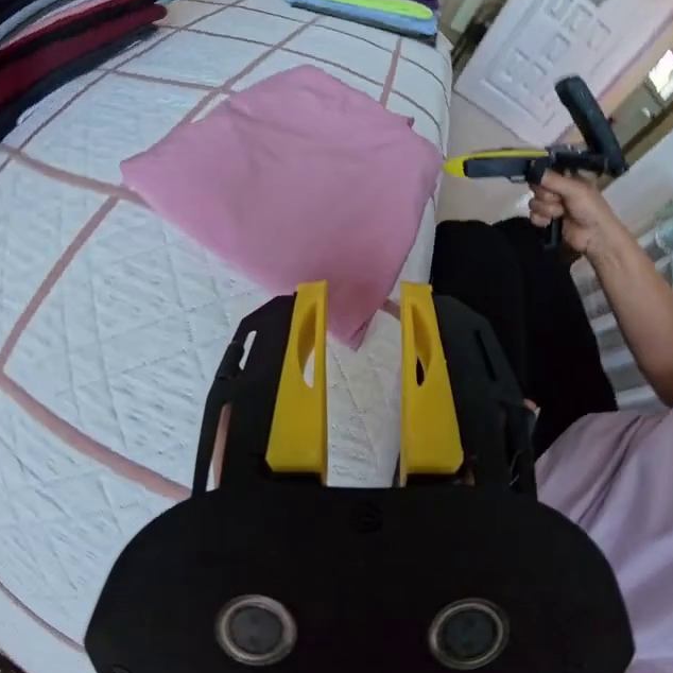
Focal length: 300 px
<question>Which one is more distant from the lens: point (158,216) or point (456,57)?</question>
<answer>point (456,57)</answer>
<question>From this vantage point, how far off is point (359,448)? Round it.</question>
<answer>24 cm</answer>
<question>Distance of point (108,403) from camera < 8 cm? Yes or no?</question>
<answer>no</answer>
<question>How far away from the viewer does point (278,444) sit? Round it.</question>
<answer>7 cm</answer>
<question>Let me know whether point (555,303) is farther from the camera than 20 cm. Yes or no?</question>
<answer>yes</answer>
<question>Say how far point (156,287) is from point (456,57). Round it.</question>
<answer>322 cm</answer>
